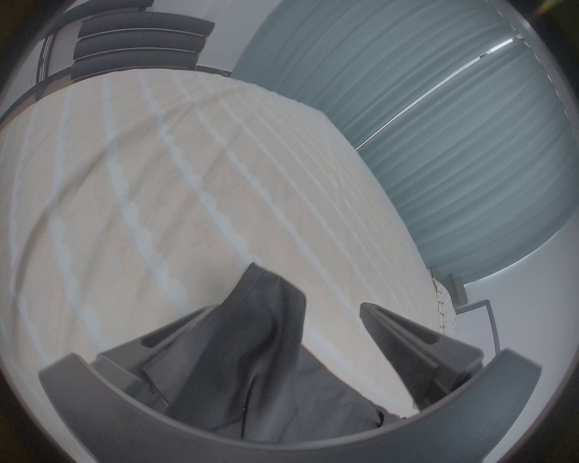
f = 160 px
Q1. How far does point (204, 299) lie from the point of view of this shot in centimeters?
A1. 11.8

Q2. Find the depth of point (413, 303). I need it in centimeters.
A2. 43.6

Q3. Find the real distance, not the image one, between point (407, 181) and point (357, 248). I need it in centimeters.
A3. 110.5

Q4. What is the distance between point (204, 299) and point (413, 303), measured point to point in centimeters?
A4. 64.5

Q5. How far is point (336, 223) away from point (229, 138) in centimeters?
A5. 24.7

